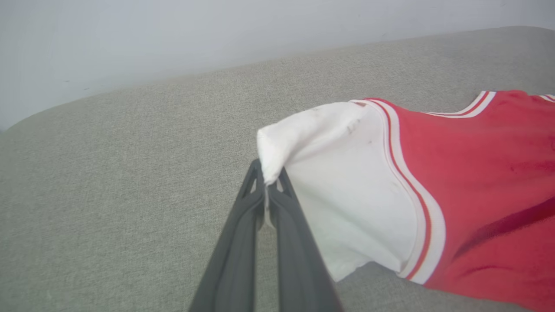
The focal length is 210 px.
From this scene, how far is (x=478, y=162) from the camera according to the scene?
19.6 cm

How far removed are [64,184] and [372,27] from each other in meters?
0.641

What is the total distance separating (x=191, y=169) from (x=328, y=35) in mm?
461

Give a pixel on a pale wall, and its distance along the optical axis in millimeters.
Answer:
(173,38), 433 millimeters

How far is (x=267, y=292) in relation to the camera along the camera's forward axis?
6.10 inches

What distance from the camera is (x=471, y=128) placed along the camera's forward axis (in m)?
0.222

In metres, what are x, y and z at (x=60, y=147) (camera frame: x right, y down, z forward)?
(-0.265, -0.002, 0.252)

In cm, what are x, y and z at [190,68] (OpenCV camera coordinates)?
(-20.0, -18.9, 49.5)

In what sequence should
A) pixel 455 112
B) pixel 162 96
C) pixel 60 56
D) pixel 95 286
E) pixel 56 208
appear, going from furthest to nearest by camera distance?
pixel 60 56
pixel 162 96
pixel 455 112
pixel 56 208
pixel 95 286

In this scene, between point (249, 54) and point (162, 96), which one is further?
point (249, 54)

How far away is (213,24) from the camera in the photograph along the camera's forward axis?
0.429m

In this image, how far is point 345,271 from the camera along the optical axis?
154 mm

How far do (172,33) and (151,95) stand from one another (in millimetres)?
202

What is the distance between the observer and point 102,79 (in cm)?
46.8

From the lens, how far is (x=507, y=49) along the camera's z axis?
331 millimetres

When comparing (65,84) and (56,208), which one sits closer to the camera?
(56,208)

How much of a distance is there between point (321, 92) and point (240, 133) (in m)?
0.120

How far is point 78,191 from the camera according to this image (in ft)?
0.695
